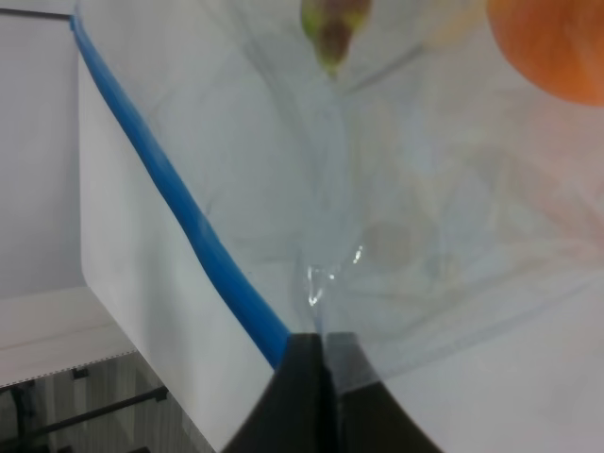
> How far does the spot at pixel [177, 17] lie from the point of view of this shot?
~487 millimetres
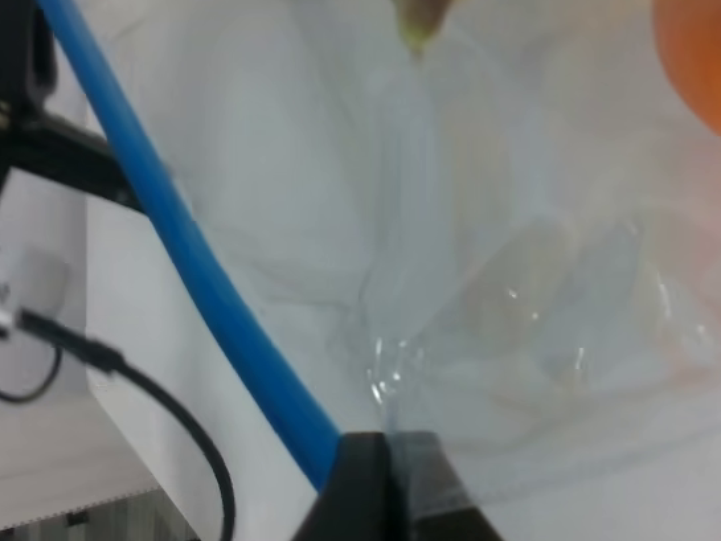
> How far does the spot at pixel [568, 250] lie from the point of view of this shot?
~304 millimetres
